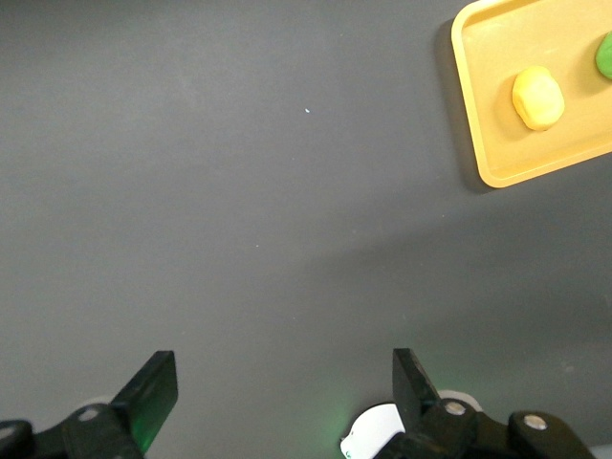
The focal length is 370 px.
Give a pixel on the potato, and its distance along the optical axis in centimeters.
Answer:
(537,97), 50.6 centimeters

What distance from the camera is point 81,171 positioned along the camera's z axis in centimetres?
57.2

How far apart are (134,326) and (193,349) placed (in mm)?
111

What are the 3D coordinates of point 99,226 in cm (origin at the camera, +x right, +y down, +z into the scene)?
(-33.9, -1.2, 59.7)

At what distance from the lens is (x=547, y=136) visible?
0.577 meters

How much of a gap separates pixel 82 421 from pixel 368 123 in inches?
21.19

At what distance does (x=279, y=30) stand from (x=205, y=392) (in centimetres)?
63.0

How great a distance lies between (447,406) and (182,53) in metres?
0.573

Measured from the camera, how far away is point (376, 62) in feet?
1.786

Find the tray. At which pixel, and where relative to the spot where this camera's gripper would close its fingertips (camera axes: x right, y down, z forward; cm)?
(497, 172), offset (30.8, -15.9, 41.7)

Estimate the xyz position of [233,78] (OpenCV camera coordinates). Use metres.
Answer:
(-0.111, -0.228, 0.544)

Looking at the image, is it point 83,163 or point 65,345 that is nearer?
point 83,163

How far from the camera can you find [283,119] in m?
0.562

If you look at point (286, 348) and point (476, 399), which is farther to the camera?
point (476, 399)

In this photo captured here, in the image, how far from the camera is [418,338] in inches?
26.49

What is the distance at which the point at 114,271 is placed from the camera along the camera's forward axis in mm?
619

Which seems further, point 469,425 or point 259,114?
point 259,114

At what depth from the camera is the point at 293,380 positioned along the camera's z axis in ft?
2.259

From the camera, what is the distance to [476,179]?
596 millimetres
